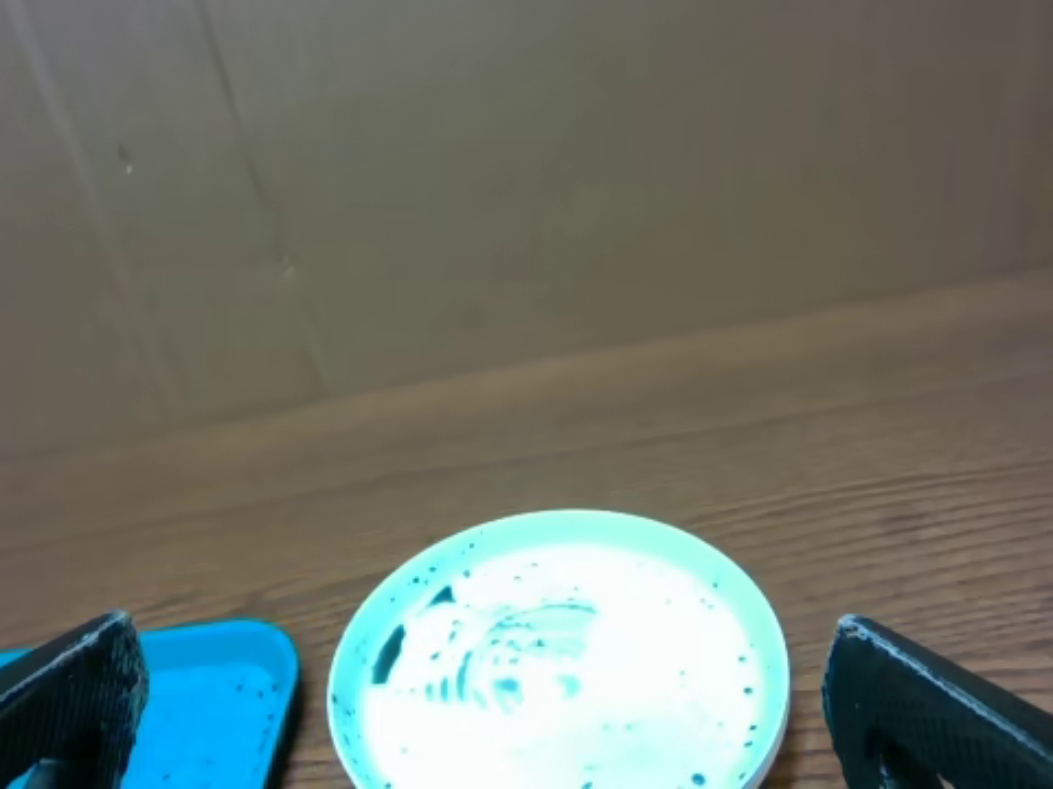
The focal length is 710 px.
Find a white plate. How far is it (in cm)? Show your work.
Pixel: (562, 658)
Edge pixels: (338, 649), (784, 649)
Size in the image = 784 − 338 = 446 px
True size ≈ 18.9 cm
Distance = focal length × true size ÷ size in the image = 710 × 18.9 ÷ 446 = 30.1 cm
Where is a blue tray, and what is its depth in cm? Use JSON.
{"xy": [220, 665], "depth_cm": 36.2}
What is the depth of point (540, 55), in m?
0.525
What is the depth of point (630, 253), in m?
0.591
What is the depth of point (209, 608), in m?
0.412
